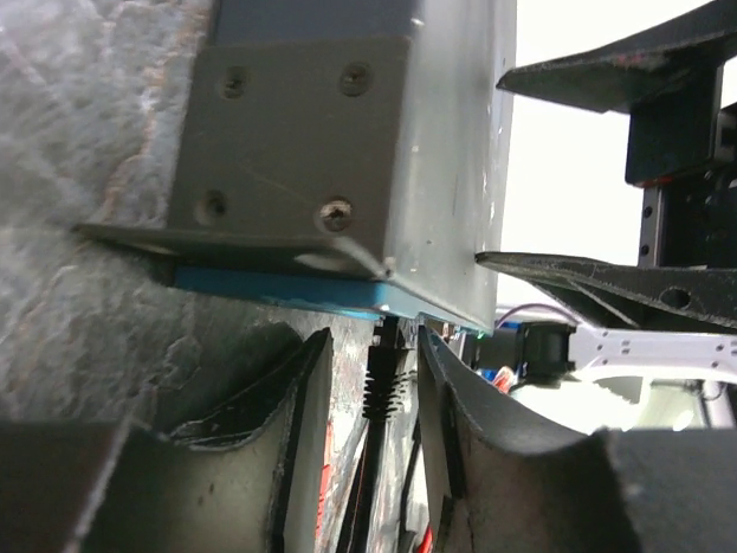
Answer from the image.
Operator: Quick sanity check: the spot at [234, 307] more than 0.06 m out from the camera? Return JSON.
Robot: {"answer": true}
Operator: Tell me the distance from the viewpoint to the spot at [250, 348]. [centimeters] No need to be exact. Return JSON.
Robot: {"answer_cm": 12}
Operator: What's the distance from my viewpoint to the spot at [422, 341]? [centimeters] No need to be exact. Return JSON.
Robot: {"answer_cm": 13}
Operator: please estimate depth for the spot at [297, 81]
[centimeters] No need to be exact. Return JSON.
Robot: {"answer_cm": 8}
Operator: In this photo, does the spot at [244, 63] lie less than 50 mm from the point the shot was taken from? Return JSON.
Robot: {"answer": false}
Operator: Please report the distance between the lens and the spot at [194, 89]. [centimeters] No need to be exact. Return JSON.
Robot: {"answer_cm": 9}
